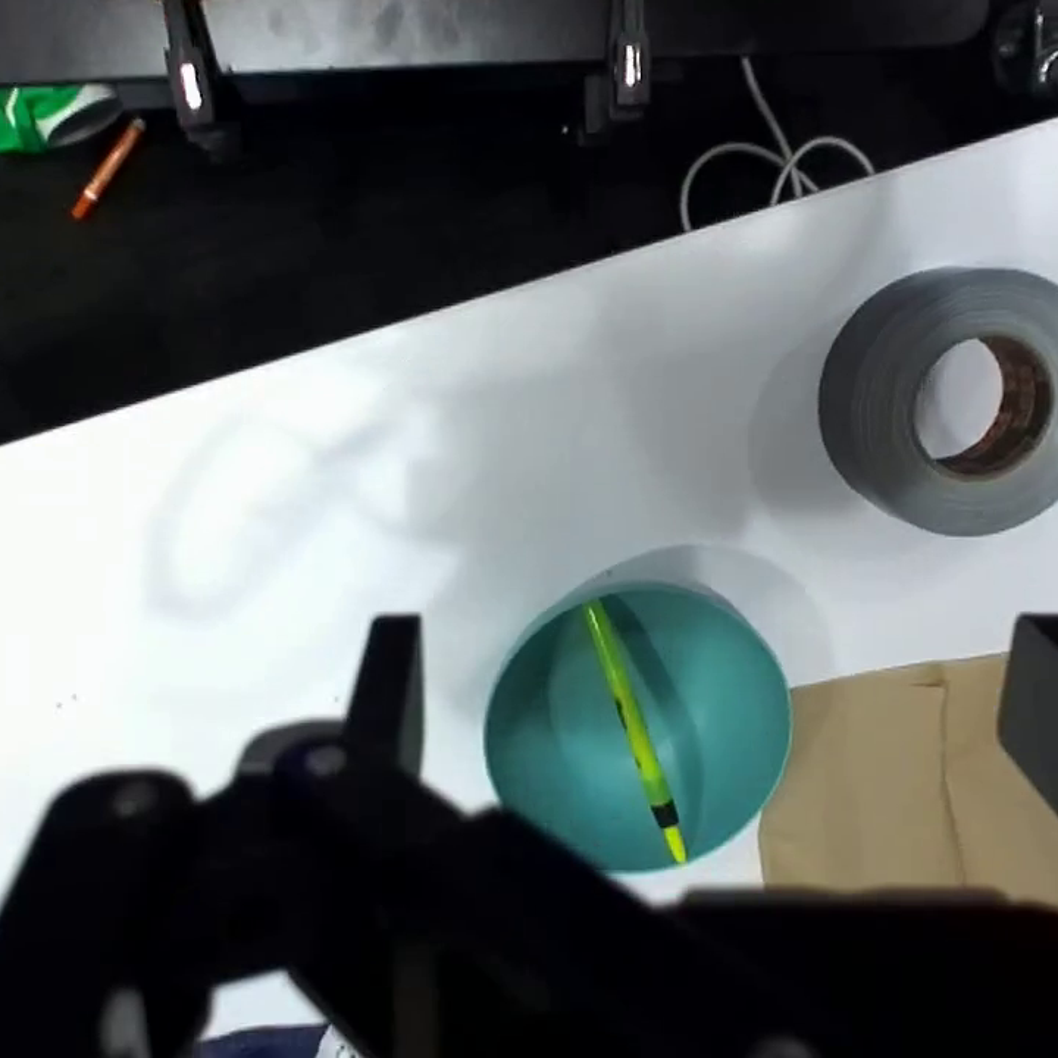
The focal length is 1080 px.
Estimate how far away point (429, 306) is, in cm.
128.5
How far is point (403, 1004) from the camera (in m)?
0.098
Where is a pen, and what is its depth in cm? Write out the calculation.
Location: (632, 722)
Endpoints: (590, 603), (681, 862)
Size in pixels = sqrt((681 - 590)^2 + (862 - 603)^2) = 275 px
Actual size: about 16.1 cm
Depth = focal length * actual size / size in pixels = 1080 * 16.1 / 275 = 63.2 cm
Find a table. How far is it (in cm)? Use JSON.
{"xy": [46, 632], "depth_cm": 59.7}
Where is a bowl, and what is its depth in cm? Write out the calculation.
Location: (736, 736)
Endpoints: (522, 643), (766, 802)
Size in pixels = sqrt((766 - 522)^2 + (802 - 643)^2) = 291 px
Actual size: about 16.9 cm
Depth = focal length * actual size / size in pixels = 1080 * 16.9 / 291 = 62.7 cm
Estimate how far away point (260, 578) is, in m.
0.606
